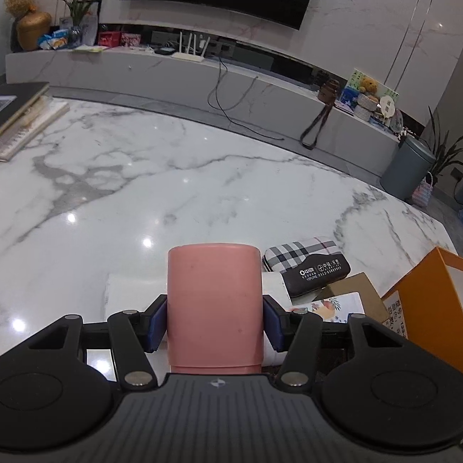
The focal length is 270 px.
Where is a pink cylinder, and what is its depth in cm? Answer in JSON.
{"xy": [215, 319], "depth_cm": 12.0}
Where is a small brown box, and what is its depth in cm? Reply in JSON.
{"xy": [357, 283], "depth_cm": 23.2}
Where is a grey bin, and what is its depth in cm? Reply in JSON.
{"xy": [411, 163], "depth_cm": 125.6}
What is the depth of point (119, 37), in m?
1.401
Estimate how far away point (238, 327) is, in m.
0.119
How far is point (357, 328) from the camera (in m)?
0.082
